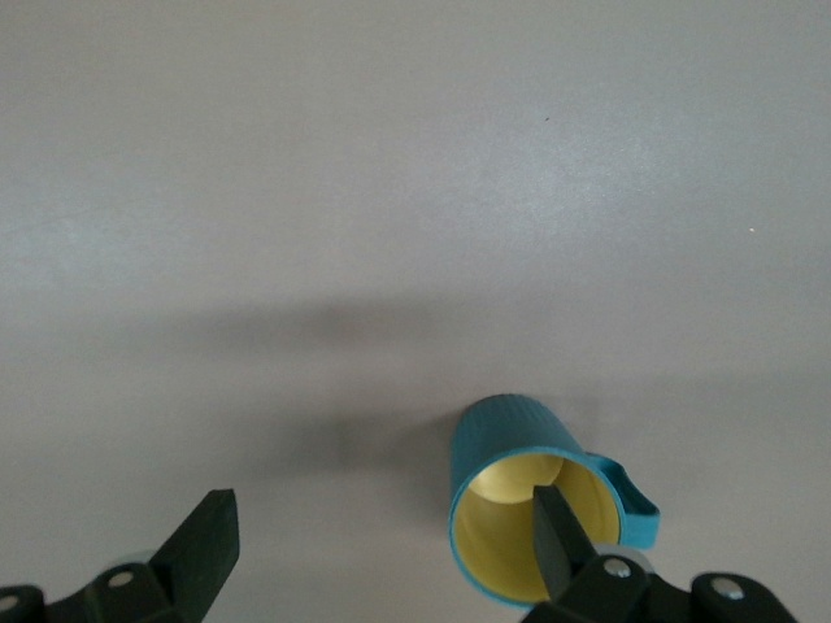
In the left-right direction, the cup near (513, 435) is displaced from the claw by 0.058 metres to the right.
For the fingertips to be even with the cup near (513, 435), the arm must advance 0.083 metres.
